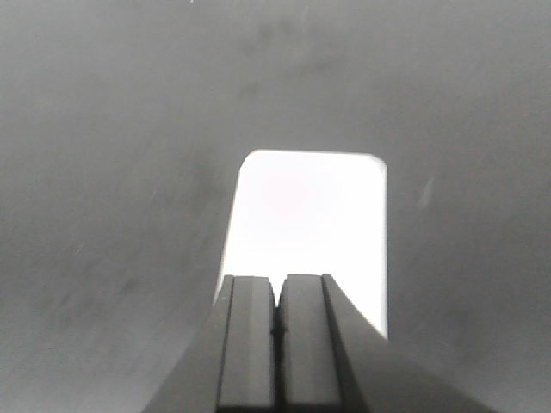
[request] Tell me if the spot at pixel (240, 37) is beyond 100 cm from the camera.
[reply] No
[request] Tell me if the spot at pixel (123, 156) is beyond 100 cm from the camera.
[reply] No
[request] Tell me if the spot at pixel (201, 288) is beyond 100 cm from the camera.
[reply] No
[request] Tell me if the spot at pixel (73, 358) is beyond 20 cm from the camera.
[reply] Yes
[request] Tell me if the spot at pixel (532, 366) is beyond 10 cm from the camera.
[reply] Yes
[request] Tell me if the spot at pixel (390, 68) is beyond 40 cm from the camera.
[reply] Yes
